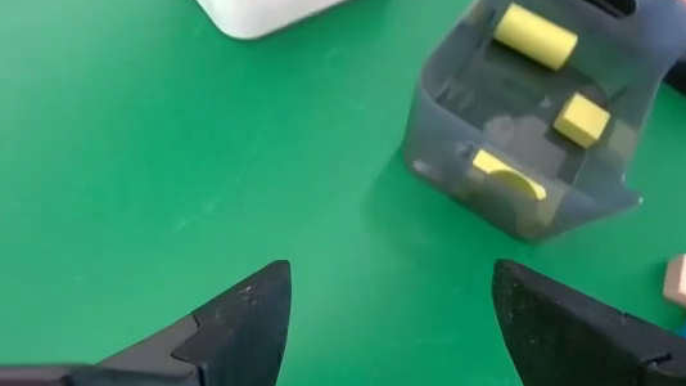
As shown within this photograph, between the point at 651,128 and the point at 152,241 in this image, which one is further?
the point at 651,128

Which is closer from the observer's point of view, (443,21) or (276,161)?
(276,161)

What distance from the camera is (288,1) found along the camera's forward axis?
0.315 metres

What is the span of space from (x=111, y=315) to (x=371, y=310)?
5.93 inches

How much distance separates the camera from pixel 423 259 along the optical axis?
269mm

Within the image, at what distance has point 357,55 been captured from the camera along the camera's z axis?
33.5cm

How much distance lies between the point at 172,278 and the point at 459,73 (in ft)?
0.848

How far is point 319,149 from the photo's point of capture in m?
0.295

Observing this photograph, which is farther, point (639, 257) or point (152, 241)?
point (639, 257)

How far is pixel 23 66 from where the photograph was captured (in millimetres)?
298

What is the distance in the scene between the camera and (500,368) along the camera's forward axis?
24.5 cm

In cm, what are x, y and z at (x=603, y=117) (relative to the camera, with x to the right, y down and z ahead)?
(19.4, -5.6, 30.7)

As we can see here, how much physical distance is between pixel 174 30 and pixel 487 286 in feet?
0.971

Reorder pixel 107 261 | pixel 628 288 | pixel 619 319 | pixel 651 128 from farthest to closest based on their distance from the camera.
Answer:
pixel 651 128
pixel 628 288
pixel 107 261
pixel 619 319

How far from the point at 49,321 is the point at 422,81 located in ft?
0.808

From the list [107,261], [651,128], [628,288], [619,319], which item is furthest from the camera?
[651,128]

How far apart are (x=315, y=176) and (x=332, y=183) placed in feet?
0.040

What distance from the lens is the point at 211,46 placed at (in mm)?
323

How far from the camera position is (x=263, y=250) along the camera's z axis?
0.261 meters

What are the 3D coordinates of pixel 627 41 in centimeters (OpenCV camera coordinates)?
(21.4, -11.4, 31.0)

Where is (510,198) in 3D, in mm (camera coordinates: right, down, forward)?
(102, 4, 249)

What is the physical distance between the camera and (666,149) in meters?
0.330

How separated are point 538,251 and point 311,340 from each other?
0.165m
